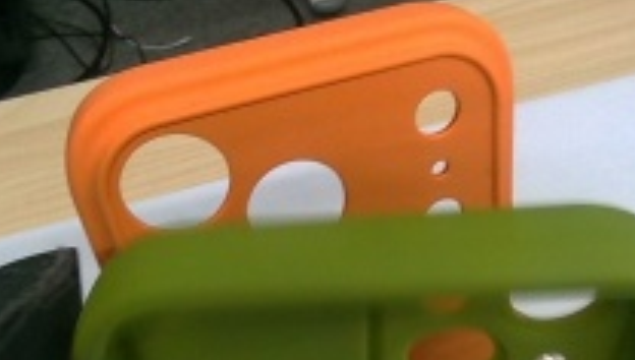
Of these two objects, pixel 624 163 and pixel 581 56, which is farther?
pixel 581 56

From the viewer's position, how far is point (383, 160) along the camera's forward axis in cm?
10.6

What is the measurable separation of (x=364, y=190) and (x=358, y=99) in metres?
0.017

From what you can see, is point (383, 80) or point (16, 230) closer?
point (383, 80)

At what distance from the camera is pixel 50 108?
1.072ft

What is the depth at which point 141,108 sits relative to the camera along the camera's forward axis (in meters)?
0.092

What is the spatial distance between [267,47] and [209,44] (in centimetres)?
129.9

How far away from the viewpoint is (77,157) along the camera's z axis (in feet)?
0.297

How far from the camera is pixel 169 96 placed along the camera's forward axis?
0.306ft

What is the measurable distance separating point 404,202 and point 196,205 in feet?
0.550

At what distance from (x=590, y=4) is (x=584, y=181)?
0.141m

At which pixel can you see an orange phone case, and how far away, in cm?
(300, 105), 9.8 cm

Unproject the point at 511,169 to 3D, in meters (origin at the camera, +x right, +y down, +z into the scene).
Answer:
(0.033, -0.002, 0.113)

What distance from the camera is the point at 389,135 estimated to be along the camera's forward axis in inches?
4.10

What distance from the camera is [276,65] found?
0.096 meters

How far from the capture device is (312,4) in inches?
54.32

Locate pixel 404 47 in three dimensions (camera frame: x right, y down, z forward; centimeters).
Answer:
(1.3, -1.9, 9.9)

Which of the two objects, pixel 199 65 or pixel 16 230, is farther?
pixel 16 230
